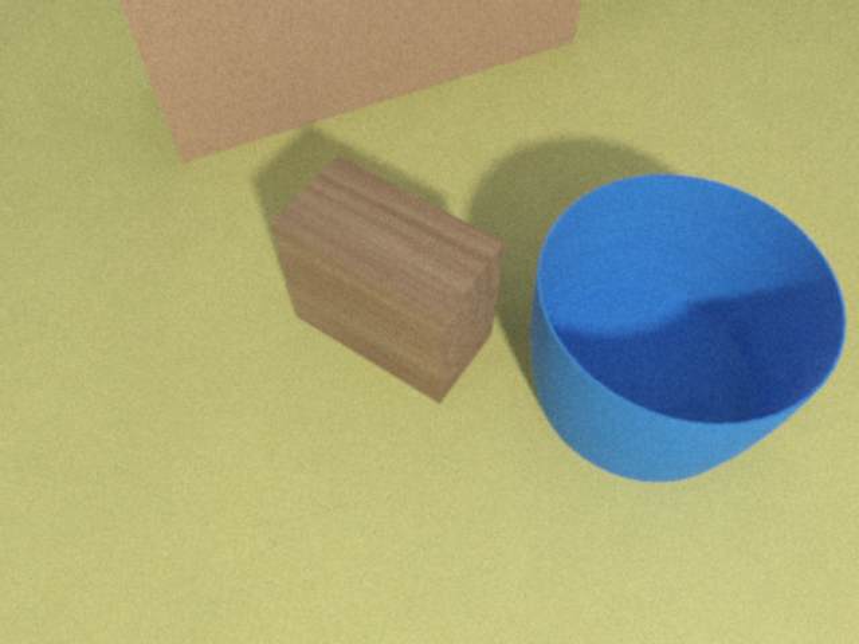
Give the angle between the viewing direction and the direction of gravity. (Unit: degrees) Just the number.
32
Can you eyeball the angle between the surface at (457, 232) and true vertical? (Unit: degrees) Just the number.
90
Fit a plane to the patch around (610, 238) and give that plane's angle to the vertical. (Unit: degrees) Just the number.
6
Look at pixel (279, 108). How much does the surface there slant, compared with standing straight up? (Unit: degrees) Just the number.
0
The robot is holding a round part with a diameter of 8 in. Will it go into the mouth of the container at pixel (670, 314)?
no
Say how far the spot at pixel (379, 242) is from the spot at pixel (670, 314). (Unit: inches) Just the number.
6
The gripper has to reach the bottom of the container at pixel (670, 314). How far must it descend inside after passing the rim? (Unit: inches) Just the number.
3
